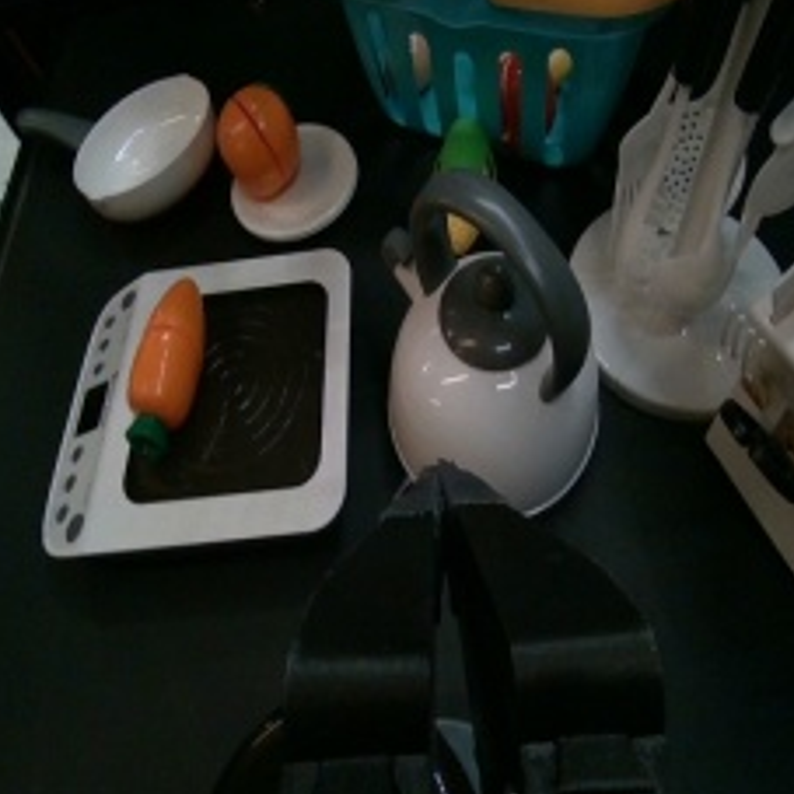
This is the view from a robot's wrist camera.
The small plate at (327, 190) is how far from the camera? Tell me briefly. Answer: Roughly 412 mm from the viewpoint.
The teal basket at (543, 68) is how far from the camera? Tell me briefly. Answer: Roughly 350 mm from the viewpoint.
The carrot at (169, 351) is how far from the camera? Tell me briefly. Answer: Roughly 309 mm from the viewpoint.
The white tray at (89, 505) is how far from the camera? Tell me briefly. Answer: Roughly 297 mm from the viewpoint.
